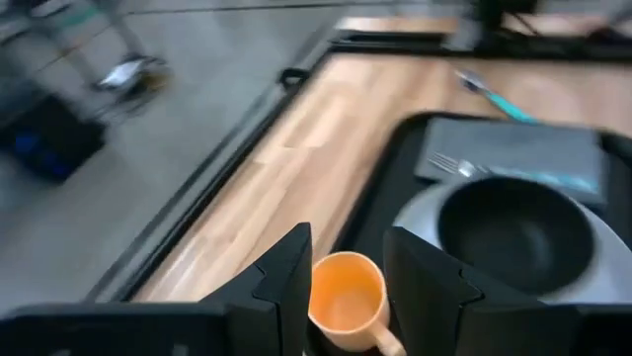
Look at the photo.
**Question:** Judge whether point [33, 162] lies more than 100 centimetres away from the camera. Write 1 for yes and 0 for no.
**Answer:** 1

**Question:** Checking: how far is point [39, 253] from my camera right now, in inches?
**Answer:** 72.7 inches

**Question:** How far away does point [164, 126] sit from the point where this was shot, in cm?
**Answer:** 244.7 centimetres

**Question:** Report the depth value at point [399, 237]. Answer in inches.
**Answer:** 3.6 inches

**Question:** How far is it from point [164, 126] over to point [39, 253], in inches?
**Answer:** 44.4 inches

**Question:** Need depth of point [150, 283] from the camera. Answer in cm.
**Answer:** 50.1 centimetres

